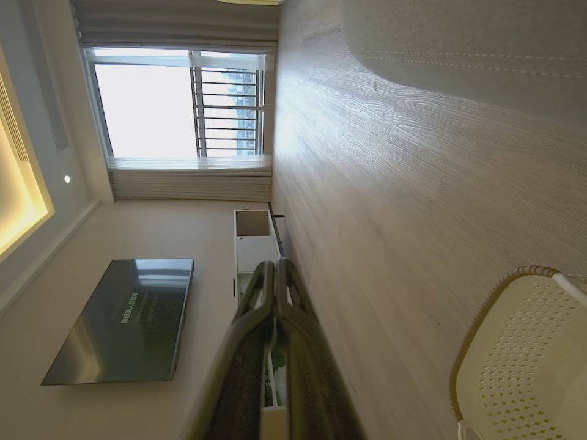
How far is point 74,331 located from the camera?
184.0cm

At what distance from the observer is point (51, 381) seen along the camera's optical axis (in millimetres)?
1554

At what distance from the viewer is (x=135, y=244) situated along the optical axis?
2.809 meters

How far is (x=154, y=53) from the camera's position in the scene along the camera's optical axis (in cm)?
308.0

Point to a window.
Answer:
(176, 104)

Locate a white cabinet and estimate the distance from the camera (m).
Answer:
[252,244], 2.253 m

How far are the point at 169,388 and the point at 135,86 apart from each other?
3078 millimetres

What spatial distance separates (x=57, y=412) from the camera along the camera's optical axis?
1.496 metres

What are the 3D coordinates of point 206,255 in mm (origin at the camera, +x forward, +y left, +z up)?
(2719, 791, -330)

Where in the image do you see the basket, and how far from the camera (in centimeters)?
(494, 318), 41.1 centimeters

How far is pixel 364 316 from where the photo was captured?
47.22 inches

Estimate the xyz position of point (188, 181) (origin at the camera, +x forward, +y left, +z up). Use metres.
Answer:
(3.516, 1.252, 0.457)

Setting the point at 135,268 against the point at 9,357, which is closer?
the point at 9,357

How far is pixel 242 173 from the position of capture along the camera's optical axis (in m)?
3.560

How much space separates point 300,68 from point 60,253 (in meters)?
2.662

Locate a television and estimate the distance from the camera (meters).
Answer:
[127, 318], 1.960 meters

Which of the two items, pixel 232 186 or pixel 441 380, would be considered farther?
pixel 232 186

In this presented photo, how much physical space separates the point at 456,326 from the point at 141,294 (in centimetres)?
210.7

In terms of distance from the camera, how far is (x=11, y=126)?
2258 mm

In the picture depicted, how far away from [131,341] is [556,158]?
212.1cm

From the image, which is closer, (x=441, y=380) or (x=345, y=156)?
(x=441, y=380)
